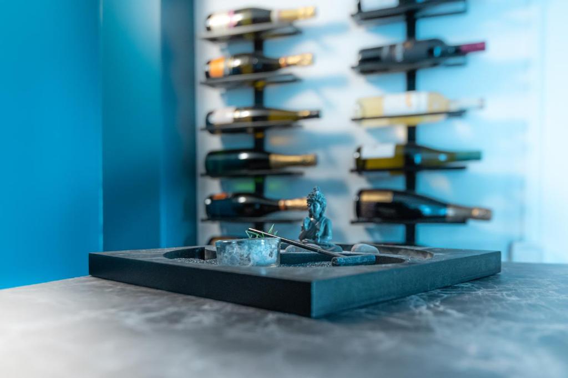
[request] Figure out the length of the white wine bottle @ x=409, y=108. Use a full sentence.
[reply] Physically, the white wine bottle @ x=409, y=108 is about 27 centimeters in length.
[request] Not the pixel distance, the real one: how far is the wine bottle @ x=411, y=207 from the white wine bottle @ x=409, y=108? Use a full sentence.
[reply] The white wine bottle @ x=409, y=108 lies at a distance from the wine bottle @ x=411, y=207 of about 21 centimeters.
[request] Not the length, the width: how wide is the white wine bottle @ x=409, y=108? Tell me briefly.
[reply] In reality, the white wine bottle @ x=409, y=108 is 7 centimeters wide.
